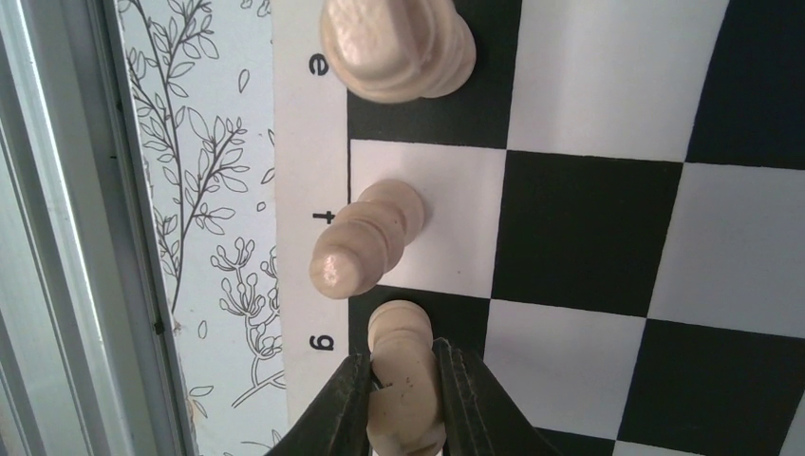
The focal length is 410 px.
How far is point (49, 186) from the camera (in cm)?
11.8
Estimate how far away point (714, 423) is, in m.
0.102
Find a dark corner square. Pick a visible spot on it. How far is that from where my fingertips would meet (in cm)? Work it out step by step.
Where the fingertips would meet: at (412, 376), depth ≈ 9.5 cm
Dark corner square: at (585, 204), depth ≈ 9.2 cm
Ahead = object depth - fingertip depth = 9.2 - 9.5 = -0.3 cm
Right of the fingertips ≈ 3.9 cm
Down from the fingertips ≈ -4.0 cm
Straight-line distance = √(ahead² + right² + down²) = √((-0.3)² + 3.9² + (-4.0)²) = 5.6 cm
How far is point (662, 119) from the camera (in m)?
0.084
